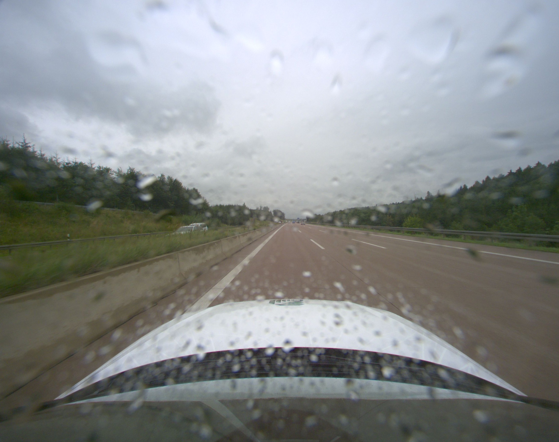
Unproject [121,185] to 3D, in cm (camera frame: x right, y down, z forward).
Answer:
(-4096, -848, 5302)

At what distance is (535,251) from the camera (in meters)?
9.87

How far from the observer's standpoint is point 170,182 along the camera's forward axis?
68.1 metres

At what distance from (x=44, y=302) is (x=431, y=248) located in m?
13.8

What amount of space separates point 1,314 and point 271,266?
5585 millimetres

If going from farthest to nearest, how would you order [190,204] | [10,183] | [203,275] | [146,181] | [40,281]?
[190,204]
[146,181]
[10,183]
[203,275]
[40,281]

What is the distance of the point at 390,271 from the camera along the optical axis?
6276 mm

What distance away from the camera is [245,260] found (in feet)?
27.3

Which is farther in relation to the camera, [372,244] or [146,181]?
[146,181]

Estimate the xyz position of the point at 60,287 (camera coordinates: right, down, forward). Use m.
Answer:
(-2.75, 0.82, 2.58)

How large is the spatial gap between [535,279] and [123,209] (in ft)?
207

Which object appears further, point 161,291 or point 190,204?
point 190,204

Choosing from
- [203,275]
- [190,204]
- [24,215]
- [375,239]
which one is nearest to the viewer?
[203,275]

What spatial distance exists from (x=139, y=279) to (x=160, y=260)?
2.34ft

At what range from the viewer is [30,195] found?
32867 millimetres

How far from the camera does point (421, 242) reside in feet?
47.7

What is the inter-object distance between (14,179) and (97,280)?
49.2 meters

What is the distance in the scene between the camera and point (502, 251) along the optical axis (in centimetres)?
985

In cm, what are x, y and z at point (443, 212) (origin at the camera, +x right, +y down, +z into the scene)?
(4900, -225, 6423)

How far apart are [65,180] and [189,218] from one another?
26972 millimetres

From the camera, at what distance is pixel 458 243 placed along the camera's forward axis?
13.7 meters

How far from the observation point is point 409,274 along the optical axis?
19.3ft
